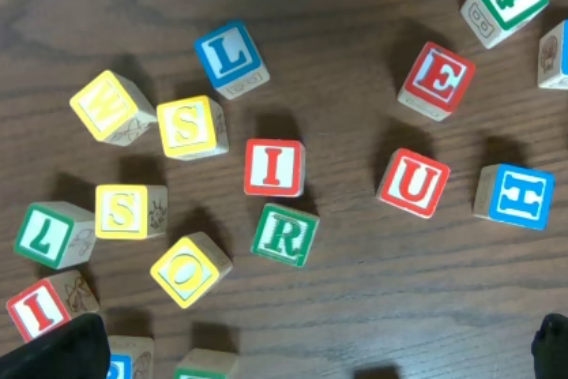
Q: If this photo is mirrored horizontally, which side of the green block seen at [288, 225] will the blue block seen at [523, 188] be on, right or left?
A: Left.
Q: If a robot mixed up left and right and fetched what it thought was the left one of the blue block seen at [523, 188] and the green block seen at [288, 225] in this image, which would it bring, the blue block seen at [523, 188] or the green block seen at [288, 225]?
A: The blue block.
